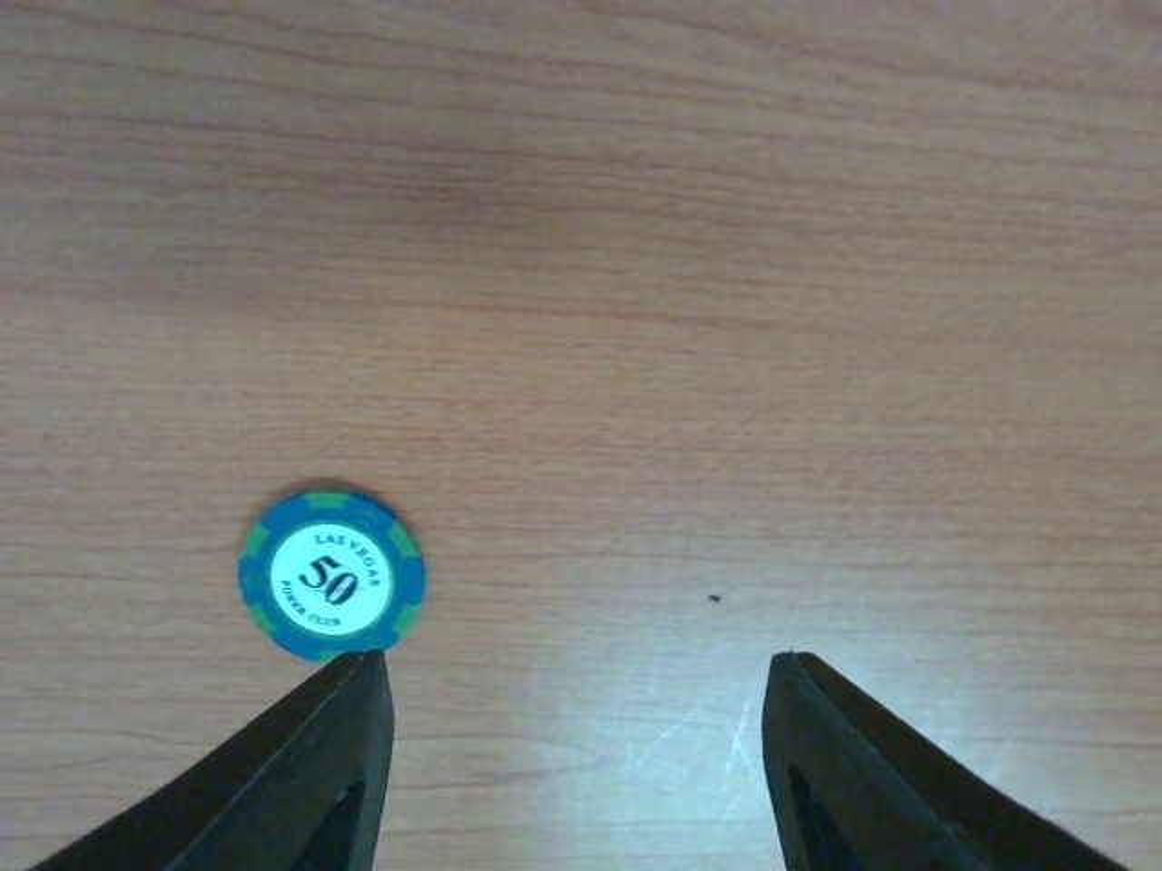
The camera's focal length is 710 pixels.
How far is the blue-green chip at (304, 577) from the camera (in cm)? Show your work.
True size: about 3.9 cm
Edges: (240, 577), (423, 577)
Size in the image = 423 - 240 = 183 px
Depth = focal length * true size / size in the image = 710 * 3.9 / 183 = 15.1 cm
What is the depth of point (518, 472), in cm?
15.3
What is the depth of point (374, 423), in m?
0.149
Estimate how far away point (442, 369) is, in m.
0.148
